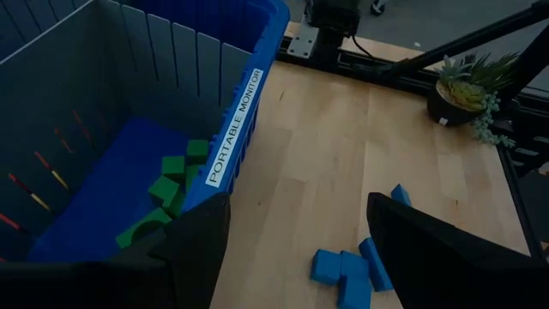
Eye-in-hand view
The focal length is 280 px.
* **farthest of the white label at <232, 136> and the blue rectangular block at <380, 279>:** the blue rectangular block
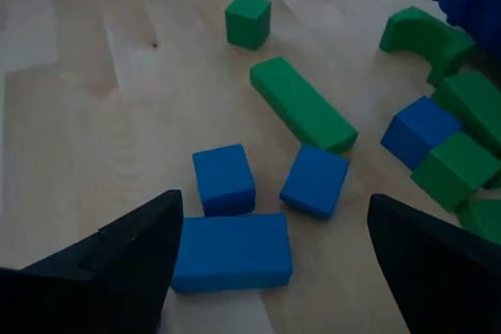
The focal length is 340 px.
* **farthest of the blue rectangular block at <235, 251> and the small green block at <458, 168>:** the small green block
